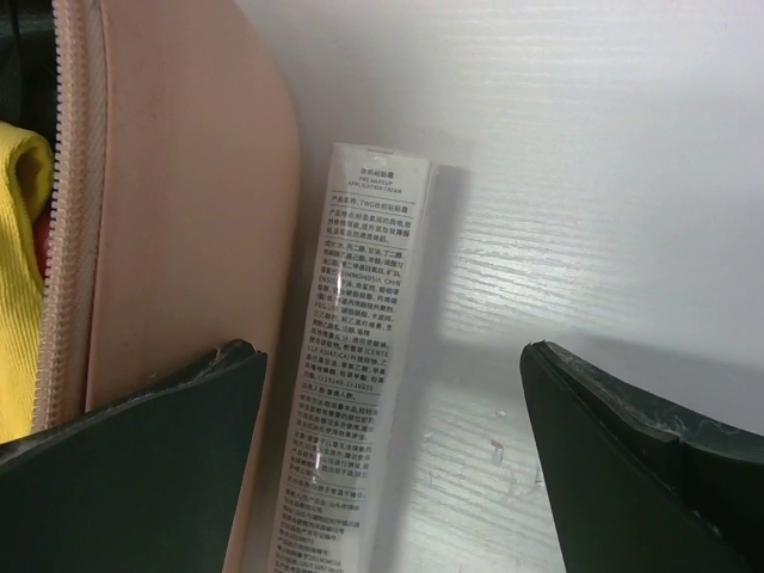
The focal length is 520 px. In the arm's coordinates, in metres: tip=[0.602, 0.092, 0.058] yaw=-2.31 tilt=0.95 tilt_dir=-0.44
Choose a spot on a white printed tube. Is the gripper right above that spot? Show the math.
White printed tube: pixel (351, 358)
Spot straight below the gripper: (435, 338)
Offset right in the image ≈ -0.019 m
Offset up in the image ≈ -0.005 m
Image right, in the arm's axes = (cos(yaw), sin(yaw)) = (cos(-2.31), sin(-2.31)) = (-0.674, -0.739)
Image up, in the arm's axes = (-sin(yaw), cos(yaw)) = (0.739, -0.674)
Move = offset right × image right + offset up × image up = -0.019 × (-0.674, -0.739) + (-0.005) × (0.739, -0.674) = (0.009, 0.017) m
New position = tip + move = (0.602, 0.092) + (0.009, 0.017) = (0.611, 0.109) m
Distance to move = √(0.009² + 0.017²) = 0.019 m
Lined up (within 0.02 m)? 0.019 < 0.02, so yes
